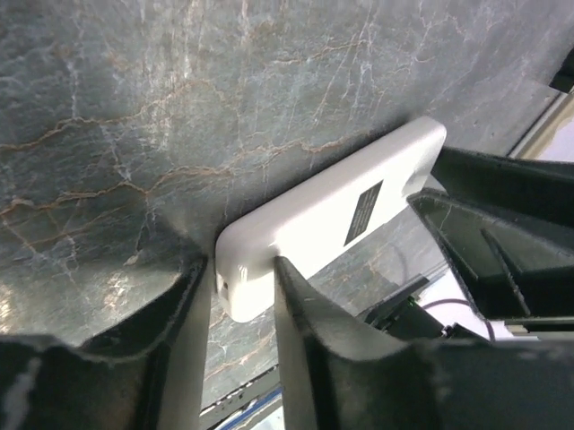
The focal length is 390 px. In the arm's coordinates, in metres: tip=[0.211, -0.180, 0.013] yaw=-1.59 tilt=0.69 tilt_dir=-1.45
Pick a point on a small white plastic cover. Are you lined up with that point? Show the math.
Small white plastic cover: at (304, 226)
Where the gripper would land if lowered vertically: (240, 264)
Offset right in the image ≈ 0.026 m
Offset up in the image ≈ 0.011 m
Image right, in the arm's axes = (cos(yaw), sin(yaw)) = (cos(-1.59), sin(-1.59)) = (-0.019, -1.000)
Image up, in the arm's axes = (-sin(yaw), cos(yaw)) = (1.000, -0.019)
Move = offset right * image right + offset up * image up = 0.026 * (-0.019, -1.000) + 0.011 * (1.000, -0.019) = (0.011, -0.026) m
Target = tip + move = (0.211, -0.180) + (0.011, -0.026) = (0.222, -0.206) m
Length of the move = sqrt(0.011^2 + (-0.026)^2) = 0.028 m
Lined up (within 0.02 m)? 0.028 >= 0.02, so no
